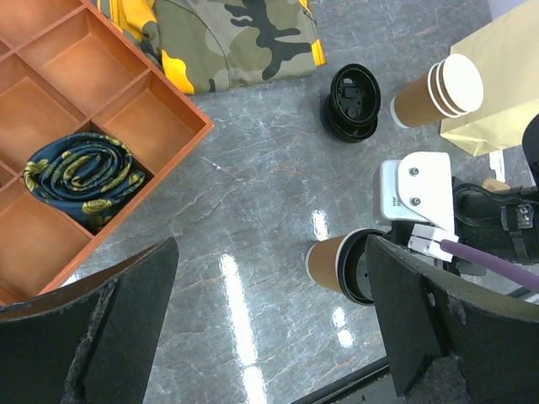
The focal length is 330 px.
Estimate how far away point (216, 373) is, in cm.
38.6
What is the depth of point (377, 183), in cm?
22.3
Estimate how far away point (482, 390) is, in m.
0.07
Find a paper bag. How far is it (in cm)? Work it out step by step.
Position in the image: (502, 50)
Edge pixels: (489, 23), (489, 151)
Span in pixels = 151 - 23 = 128 px
True span ~ 23.7 cm
Depth = focal length * true span / span in pixels = 330 * 23.7 / 128 = 61.1 cm
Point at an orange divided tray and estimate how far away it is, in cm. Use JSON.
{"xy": [73, 76], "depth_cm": 35.9}
